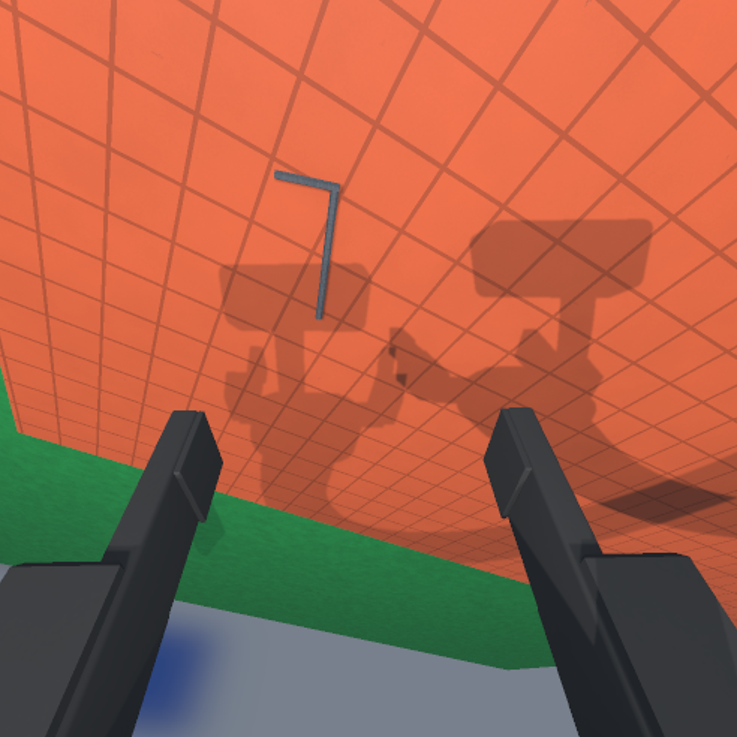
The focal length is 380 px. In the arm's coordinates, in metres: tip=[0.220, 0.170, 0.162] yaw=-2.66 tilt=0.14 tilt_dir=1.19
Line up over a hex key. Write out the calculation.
Hex key: at (328, 229)
Where the gripper would land: (380, 213)
Error right in the image ≈ -0.023 m
Error up in the image ≈ -0.008 m
Image right, in the arm's axes = (cos(yaw), sin(yaw)) = (cos(-2.66), sin(-2.66)) = (-0.886, -0.463)
Image up, in the arm's axes = (-sin(yaw), cos(yaw)) = (0.463, -0.886)
Move = error right × image right + error up × image up = -0.023 × (-0.886, -0.463) + (-0.008) × (0.463, -0.886) = (0.017, 0.018) m
Target = tip + move = (0.220, 0.170) + (0.017, 0.018) = (0.237, 0.188) m
Length of the move = √(0.017² + 0.018²) = 0.025 m
Lined up before the move (within 0.02 m)? 0.025 ≥ 0.02, so no
